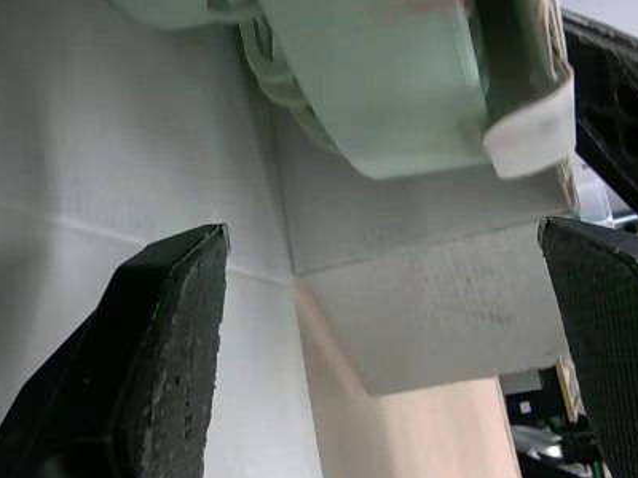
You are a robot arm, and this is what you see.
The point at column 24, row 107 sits 4.0 in from the camera.
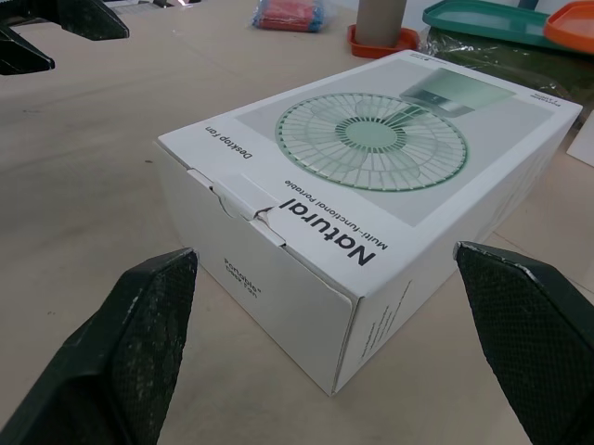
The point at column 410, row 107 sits 9.6 in from the camera.
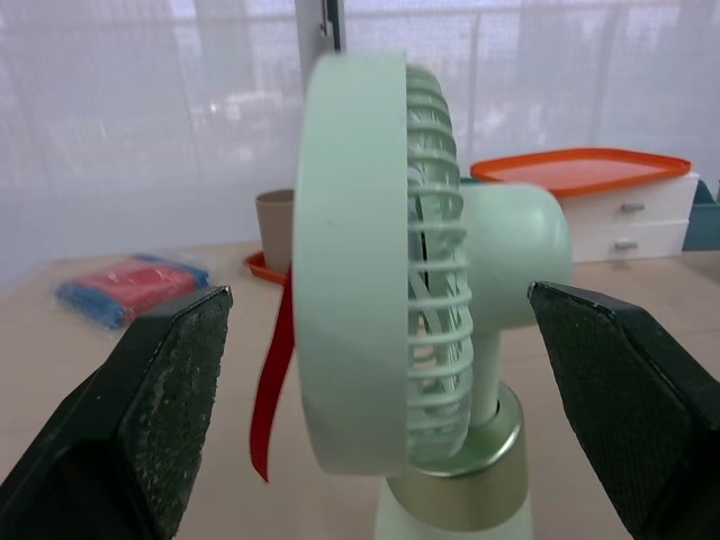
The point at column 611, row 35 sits 29.7 in from the camera.
